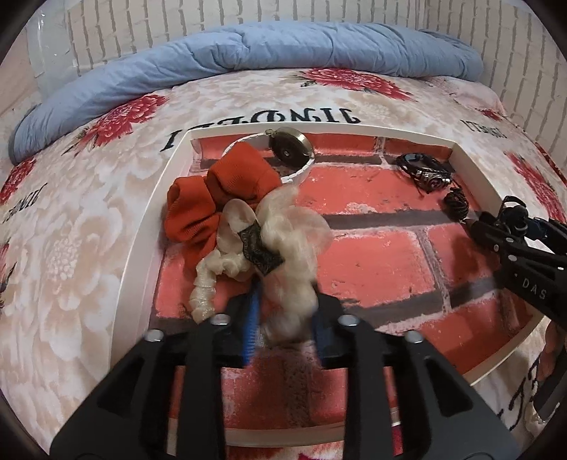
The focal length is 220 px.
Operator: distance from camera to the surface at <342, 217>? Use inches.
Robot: roughly 6.6 inches
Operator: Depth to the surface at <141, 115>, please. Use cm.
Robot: roughly 34.4 centimeters
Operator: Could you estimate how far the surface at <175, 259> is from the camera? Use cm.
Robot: roughly 14.1 centimeters
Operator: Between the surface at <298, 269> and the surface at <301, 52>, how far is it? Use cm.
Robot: roughly 61.2 centimeters
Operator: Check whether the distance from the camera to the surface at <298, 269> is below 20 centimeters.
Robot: yes
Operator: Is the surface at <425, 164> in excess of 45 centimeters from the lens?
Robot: no
